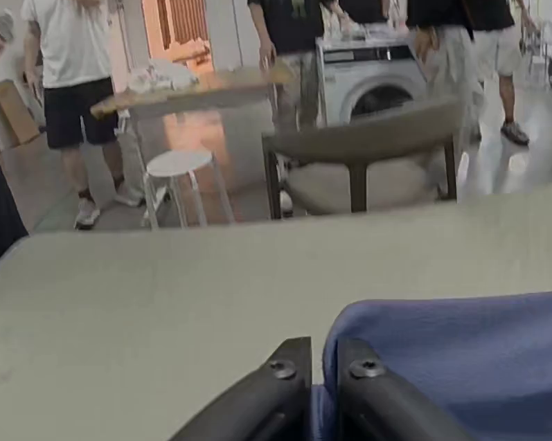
Checking: how far is point (194, 153) from my camera right now?
=> 183 centimetres
Do you think point (234, 364) or point (278, 138) is closer to the camera?
=> point (234, 364)
Tell me the distance from the viewpoint to point (204, 21).
=> 610 centimetres
